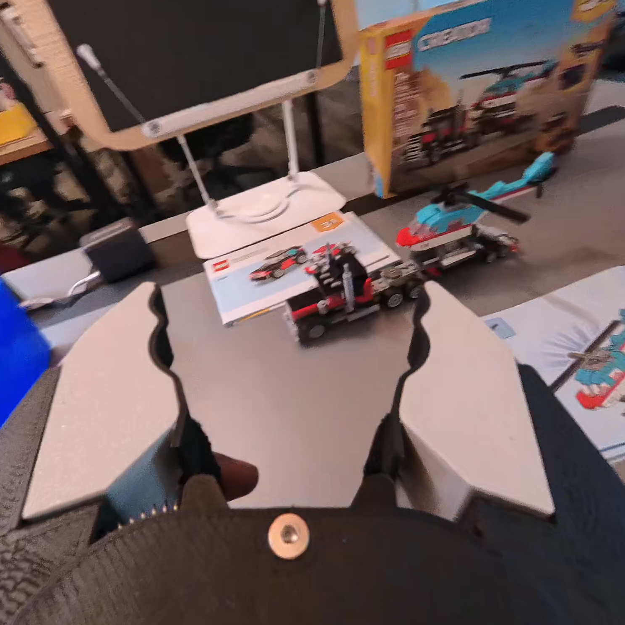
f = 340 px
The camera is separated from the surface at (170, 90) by 0.36 meters.
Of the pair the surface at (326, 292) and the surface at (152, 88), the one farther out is the surface at (152, 88).
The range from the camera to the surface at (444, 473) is 0.06 meters.
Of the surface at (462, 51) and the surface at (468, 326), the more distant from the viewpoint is the surface at (462, 51).
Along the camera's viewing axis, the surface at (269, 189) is 0.56 meters out.
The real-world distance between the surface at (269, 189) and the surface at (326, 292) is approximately 0.33 meters.
